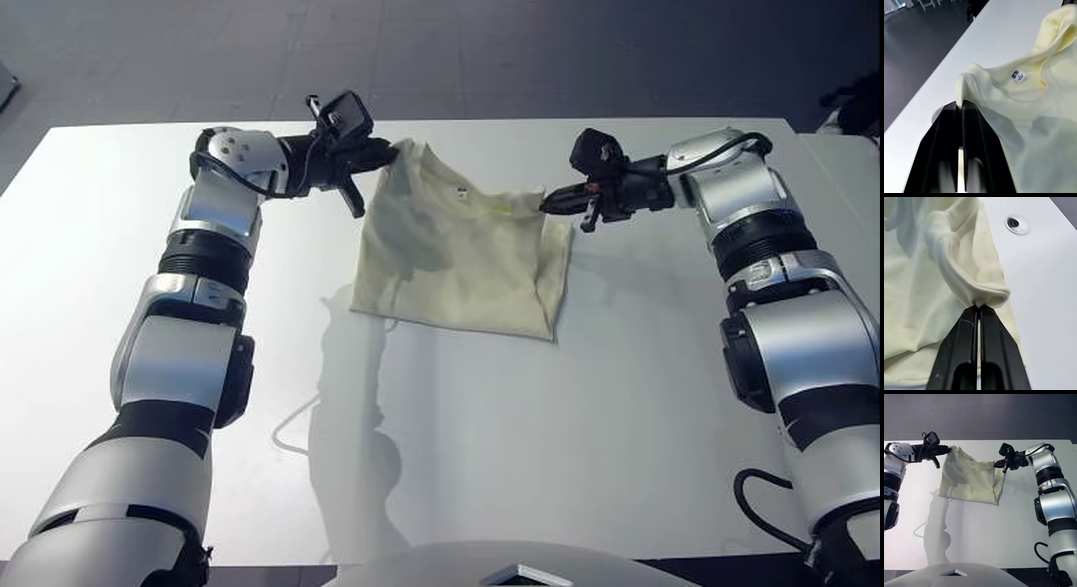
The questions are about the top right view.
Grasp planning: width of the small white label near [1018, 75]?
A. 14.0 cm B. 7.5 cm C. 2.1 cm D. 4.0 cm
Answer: C
